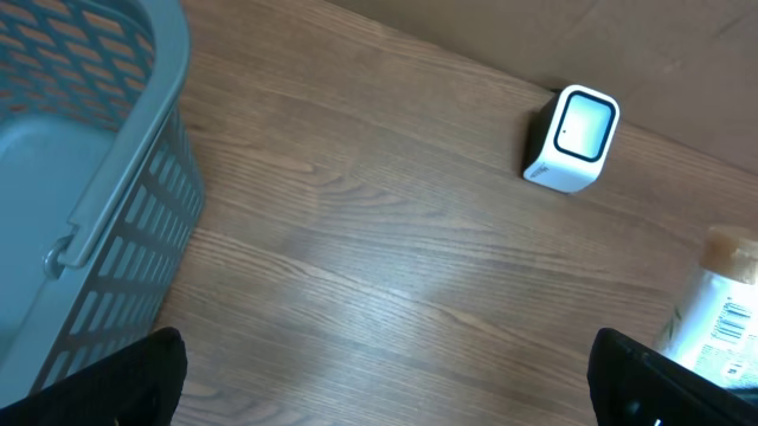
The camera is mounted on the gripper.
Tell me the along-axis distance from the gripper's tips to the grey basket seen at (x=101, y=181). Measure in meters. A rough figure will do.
Something like 0.11 m.

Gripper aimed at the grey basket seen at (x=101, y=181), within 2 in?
nope

